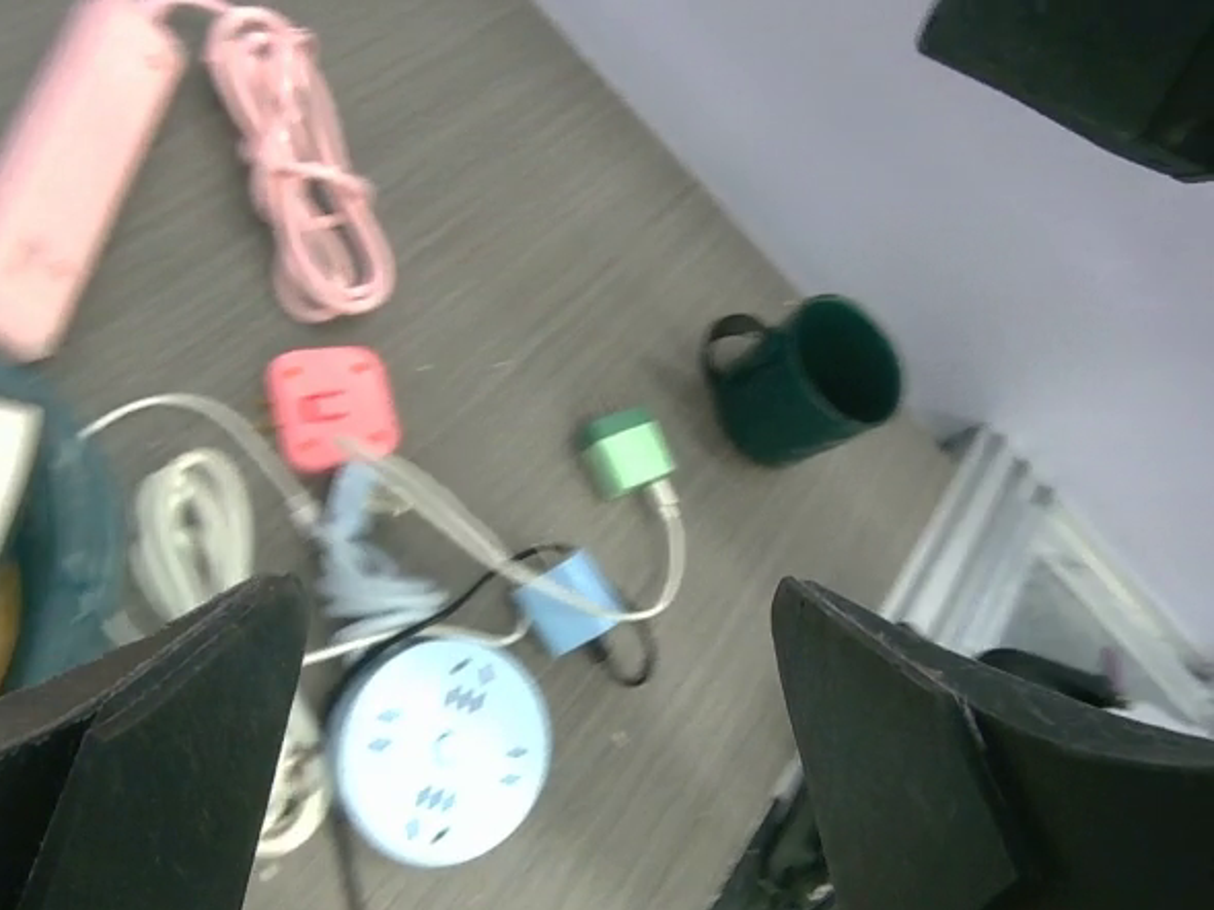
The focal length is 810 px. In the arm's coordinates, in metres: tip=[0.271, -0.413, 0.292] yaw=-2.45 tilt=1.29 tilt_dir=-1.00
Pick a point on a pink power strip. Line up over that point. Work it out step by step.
Pink power strip: pixel (9, 276)
Spot straight below the gripper: (330, 733)
Gap right in the image: about -0.158 m
Gap up in the image: about 0.182 m
Image right, in the arm's axes = (cos(yaw), sin(yaw)) = (cos(-2.45), sin(-2.45)) = (-0.770, -0.638)
Image up, in the arm's axes = (-sin(yaw), cos(yaw)) = (0.638, -0.770)
Move = gap right * image right + gap up * image up = -0.158 * (-0.770, -0.638) + 0.182 * (0.638, -0.770) = (0.238, -0.039) m
Goal = tip + move = (0.271, -0.413) + (0.238, -0.039) = (0.509, -0.452) m
Distance to move = sqrt(0.238^2 + (-0.039)^2) = 0.241 m
Lined up already (within 0.02 m)? 0.241 >= 0.02, so no
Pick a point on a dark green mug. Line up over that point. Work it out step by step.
Dark green mug: pixel (828, 371)
Spot straight below the gripper: (330, 733)
Gap right in the image: about 0.290 m
Gap up in the image: about 0.236 m
Image right, in the arm's axes = (cos(yaw), sin(yaw)) = (cos(-2.45), sin(-2.45)) = (-0.770, -0.638)
Image up, in the arm's axes = (-sin(yaw), cos(yaw)) = (0.638, -0.770)
Move = gap right * image right + gap up * image up = 0.290 * (-0.770, -0.638) + 0.236 * (0.638, -0.770) = (-0.073, -0.367) m
Goal = tip + move = (0.271, -0.413) + (-0.073, -0.367) = (0.198, -0.780) m
Distance to move = sqrt((-0.073)^2 + (-0.367)^2) = 0.374 m
Lined up already (within 0.02 m)? 0.374 >= 0.02, so no
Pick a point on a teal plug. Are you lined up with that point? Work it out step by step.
Teal plug: pixel (622, 443)
Spot straight below the gripper: (330, 733)
Gap right in the image: about 0.149 m
Gap up in the image: about 0.167 m
Image right, in the arm's axes = (cos(yaw), sin(yaw)) = (cos(-2.45), sin(-2.45)) = (-0.770, -0.638)
Image up, in the arm's axes = (-sin(yaw), cos(yaw)) = (0.638, -0.770)
Move = gap right * image right + gap up * image up = 0.149 * (-0.770, -0.638) + 0.167 * (0.638, -0.770) = (-0.008, -0.224) m
Goal = tip + move = (0.271, -0.413) + (-0.008, -0.224) = (0.263, -0.637) m
Distance to move = sqrt((-0.008)^2 + (-0.224)^2) = 0.224 m
Lined up (within 0.02 m)? 0.224 >= 0.02, so no
